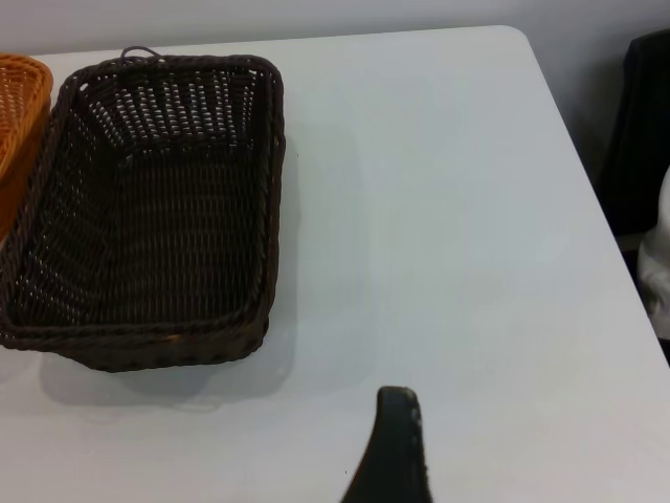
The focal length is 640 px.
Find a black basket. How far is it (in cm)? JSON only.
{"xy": [156, 211], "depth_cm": 60.3}
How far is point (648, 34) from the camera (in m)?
0.793
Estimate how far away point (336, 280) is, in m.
0.558
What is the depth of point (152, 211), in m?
0.603
